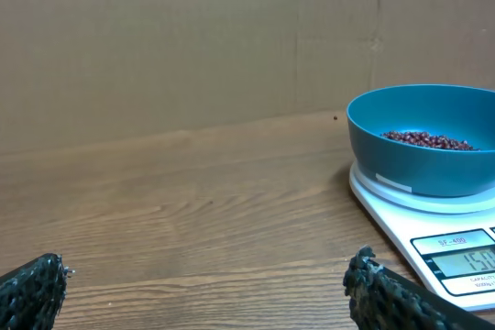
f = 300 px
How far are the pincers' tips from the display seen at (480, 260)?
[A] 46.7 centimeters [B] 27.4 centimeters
B
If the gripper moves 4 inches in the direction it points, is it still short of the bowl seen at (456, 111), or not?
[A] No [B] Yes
B
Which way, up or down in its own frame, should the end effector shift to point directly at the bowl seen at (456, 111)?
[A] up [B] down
B
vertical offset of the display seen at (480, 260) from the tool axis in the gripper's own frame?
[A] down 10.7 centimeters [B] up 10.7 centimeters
A
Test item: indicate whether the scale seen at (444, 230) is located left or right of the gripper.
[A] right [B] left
A
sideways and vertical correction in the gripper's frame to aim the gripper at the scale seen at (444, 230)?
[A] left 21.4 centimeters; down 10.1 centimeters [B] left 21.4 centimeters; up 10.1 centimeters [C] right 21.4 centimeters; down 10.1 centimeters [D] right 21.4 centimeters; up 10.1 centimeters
C
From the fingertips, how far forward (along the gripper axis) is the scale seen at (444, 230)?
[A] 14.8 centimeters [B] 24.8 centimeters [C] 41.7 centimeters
A
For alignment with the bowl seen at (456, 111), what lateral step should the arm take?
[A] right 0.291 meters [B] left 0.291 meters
A
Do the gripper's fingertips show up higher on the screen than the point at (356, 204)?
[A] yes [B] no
B
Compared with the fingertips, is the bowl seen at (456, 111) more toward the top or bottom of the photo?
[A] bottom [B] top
B
